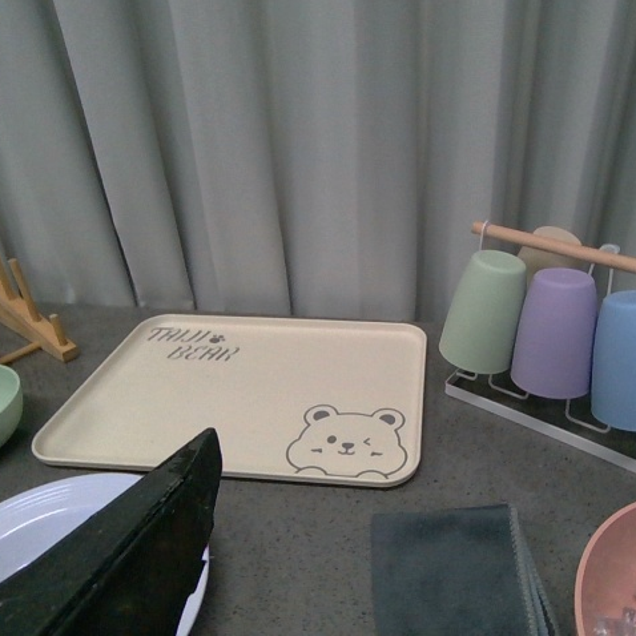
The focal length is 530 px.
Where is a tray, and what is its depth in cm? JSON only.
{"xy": [309, 399], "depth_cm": 58.0}
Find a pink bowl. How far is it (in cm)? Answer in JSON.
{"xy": [626, 543], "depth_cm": 33.8}
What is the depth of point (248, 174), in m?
0.64
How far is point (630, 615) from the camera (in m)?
0.34
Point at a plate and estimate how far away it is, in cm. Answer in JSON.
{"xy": [16, 530], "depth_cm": 40.7}
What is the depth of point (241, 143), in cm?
62.0
